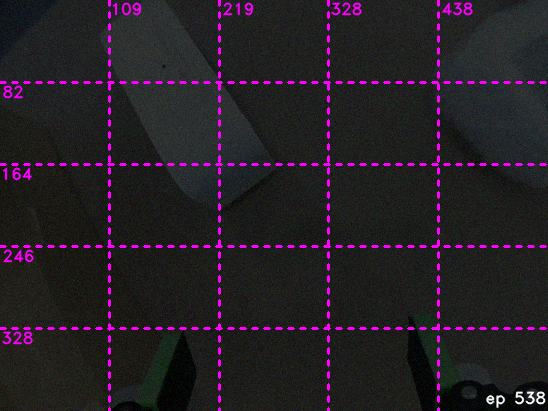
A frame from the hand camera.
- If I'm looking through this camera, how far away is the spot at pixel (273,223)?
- 254mm
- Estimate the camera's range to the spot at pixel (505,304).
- 216mm
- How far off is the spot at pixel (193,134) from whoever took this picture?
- 195mm
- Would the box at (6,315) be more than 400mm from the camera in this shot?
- no
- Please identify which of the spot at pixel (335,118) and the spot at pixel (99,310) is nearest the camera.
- the spot at pixel (99,310)
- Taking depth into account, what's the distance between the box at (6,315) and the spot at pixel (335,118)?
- 320mm
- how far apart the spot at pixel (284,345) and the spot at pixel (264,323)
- 19mm
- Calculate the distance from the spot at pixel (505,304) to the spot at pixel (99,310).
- 252mm
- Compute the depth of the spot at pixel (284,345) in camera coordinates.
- 242mm
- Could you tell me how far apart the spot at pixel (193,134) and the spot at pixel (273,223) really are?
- 85mm
